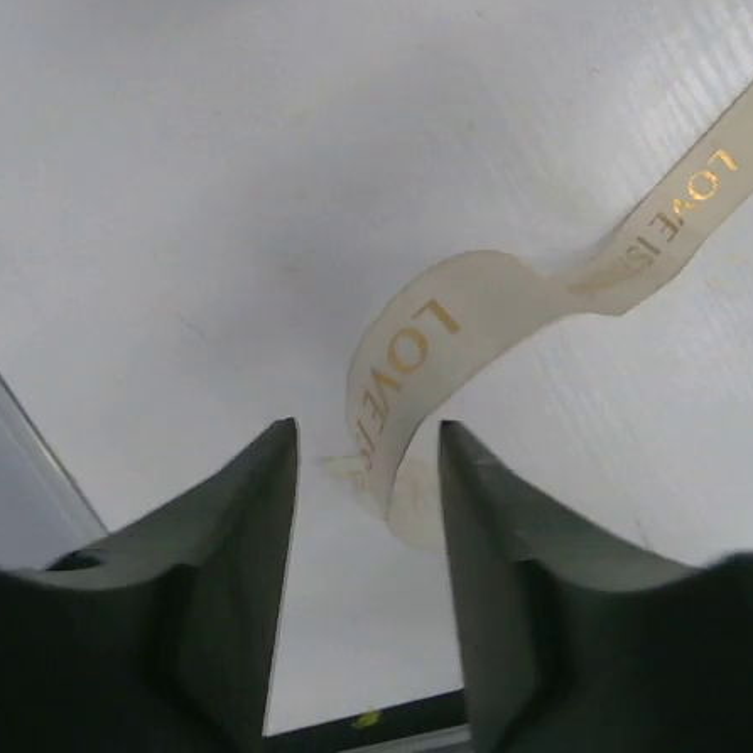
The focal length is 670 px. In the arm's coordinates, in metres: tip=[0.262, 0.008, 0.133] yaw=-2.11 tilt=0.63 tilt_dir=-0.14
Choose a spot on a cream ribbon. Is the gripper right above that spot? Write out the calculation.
Cream ribbon: at (476, 304)
Where the gripper would land: (453, 313)
Offset right in the picture ≈ 0.008 m
Offset up in the picture ≈ 0.004 m
Picture right, in the arm's axes = (cos(yaw), sin(yaw)) = (cos(-2.11), sin(-2.11)) = (-0.513, -0.858)
Picture up, in the arm's axes = (-sin(yaw), cos(yaw)) = (0.858, -0.513)
Move = offset right × picture right + offset up × picture up = 0.008 × (-0.513, -0.858) + 0.004 × (0.858, -0.513) = (-0.001, -0.009) m
Goal = tip + move = (0.262, 0.008) + (-0.001, -0.009) = (0.261, -0.001) m
Length of the move = √((-0.001)² + (-0.009)²) = 0.009 m
Lined up (within 0.02 m)? 0.009 < 0.02, so yes
